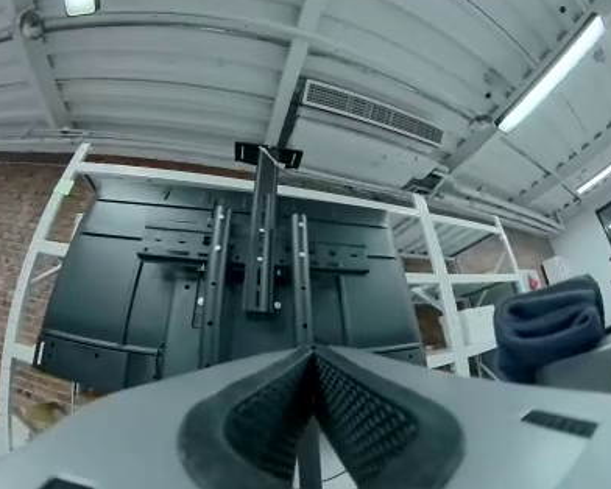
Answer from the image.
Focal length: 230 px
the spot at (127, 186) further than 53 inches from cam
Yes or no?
No
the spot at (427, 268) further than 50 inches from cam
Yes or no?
Yes
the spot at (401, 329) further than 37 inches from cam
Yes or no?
No
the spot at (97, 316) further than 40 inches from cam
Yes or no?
No
